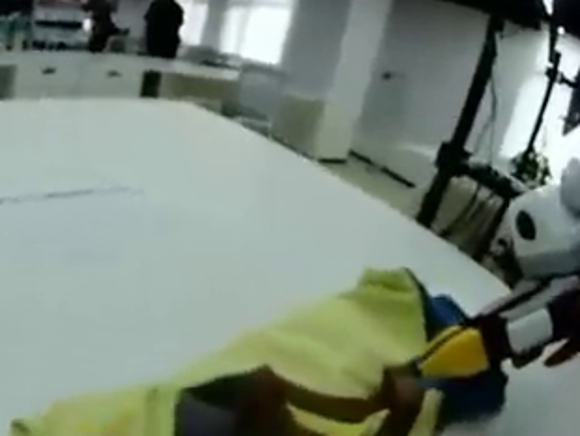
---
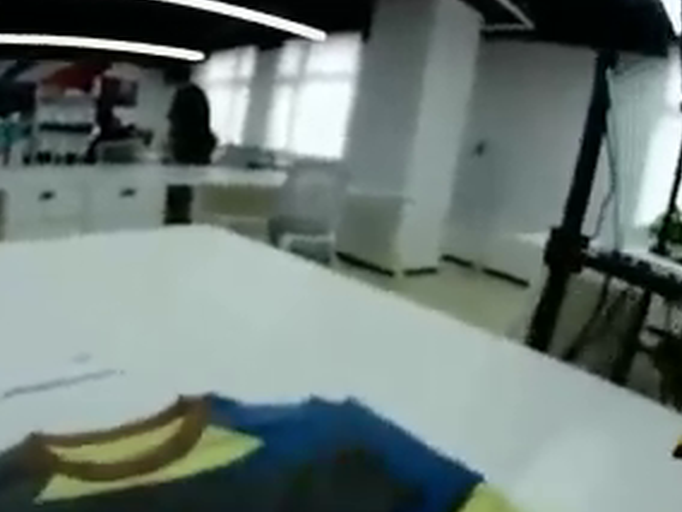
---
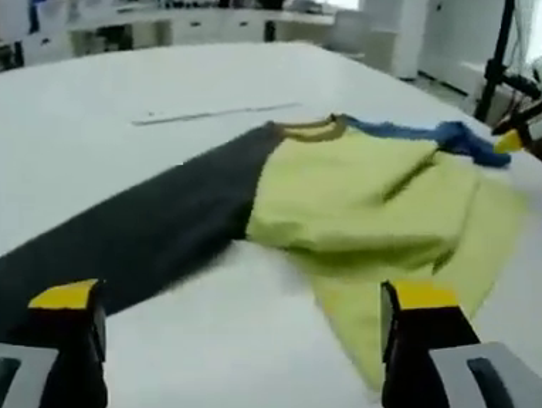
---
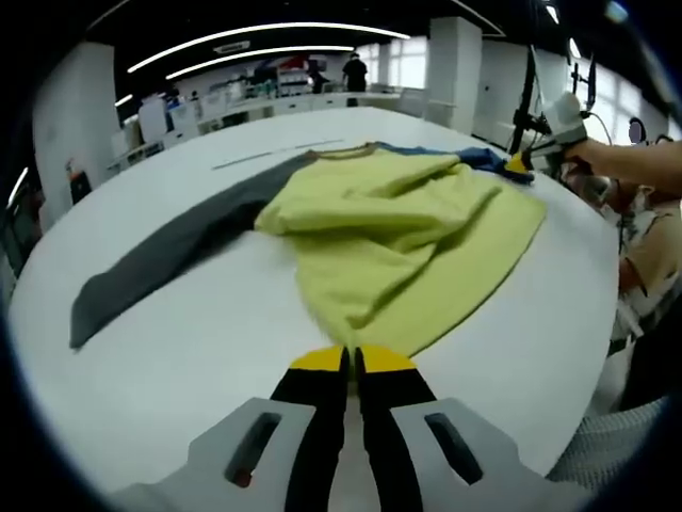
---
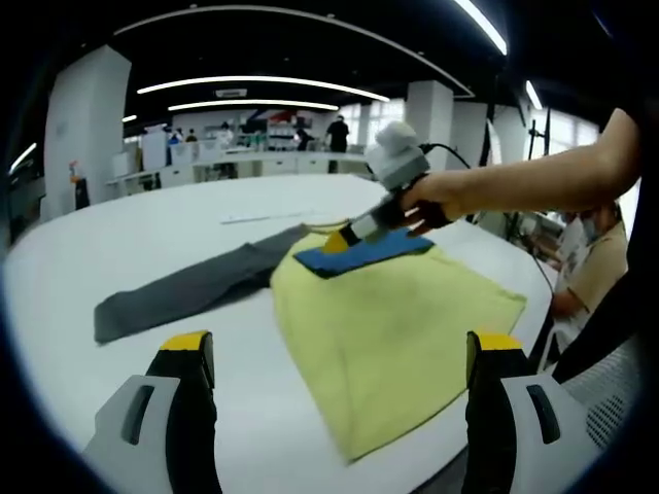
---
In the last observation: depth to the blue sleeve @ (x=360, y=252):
0.389 m.
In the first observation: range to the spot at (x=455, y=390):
0.251 m.
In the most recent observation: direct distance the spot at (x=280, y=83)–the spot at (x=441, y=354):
6.608 m.
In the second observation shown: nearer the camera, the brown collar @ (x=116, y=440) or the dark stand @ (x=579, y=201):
The brown collar.
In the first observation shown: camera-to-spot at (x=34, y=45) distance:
4.283 m.
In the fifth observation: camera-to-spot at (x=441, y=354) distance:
0.203 m.
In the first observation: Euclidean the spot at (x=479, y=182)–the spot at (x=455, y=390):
0.579 m.
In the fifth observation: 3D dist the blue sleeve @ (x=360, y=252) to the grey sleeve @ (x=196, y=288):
0.279 m.
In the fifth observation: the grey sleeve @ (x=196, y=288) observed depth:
0.256 m.
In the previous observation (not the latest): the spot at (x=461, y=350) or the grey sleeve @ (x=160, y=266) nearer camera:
The spot at (x=461, y=350).
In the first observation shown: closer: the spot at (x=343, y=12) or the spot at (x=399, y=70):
The spot at (x=343, y=12).
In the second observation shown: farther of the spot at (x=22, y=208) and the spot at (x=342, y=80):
The spot at (x=342, y=80).
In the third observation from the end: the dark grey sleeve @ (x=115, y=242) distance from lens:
0.224 m.
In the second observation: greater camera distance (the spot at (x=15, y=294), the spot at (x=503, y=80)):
The spot at (x=503, y=80).
